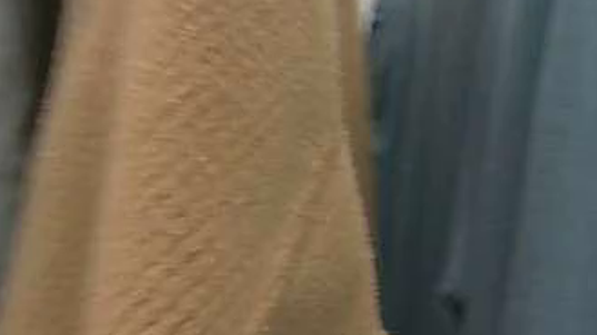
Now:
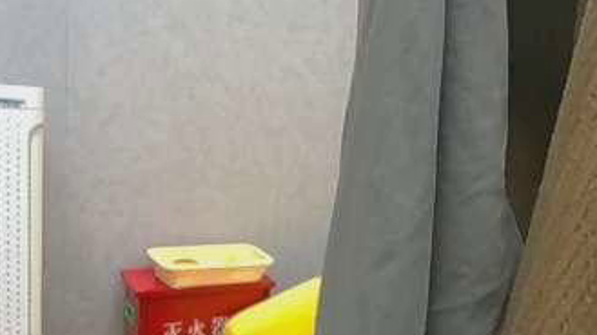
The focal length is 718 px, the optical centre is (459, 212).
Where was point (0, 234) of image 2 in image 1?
out of view
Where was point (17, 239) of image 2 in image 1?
out of view
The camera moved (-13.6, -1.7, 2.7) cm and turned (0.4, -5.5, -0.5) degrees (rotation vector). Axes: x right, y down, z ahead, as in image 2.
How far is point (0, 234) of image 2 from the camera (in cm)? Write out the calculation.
In image 1: out of view, so can't triangulate
Depth: about 131.8 cm
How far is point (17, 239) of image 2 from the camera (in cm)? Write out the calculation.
In image 1: out of view, so can't triangulate
Depth: about 133.4 cm
